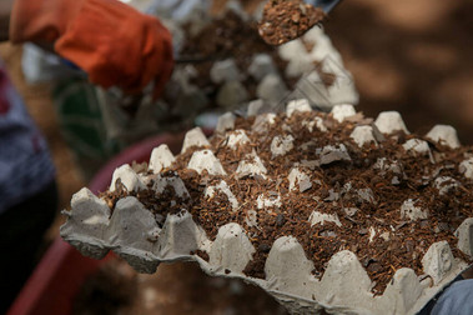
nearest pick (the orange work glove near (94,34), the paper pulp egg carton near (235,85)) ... the orange work glove
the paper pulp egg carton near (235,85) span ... 0.297 metres
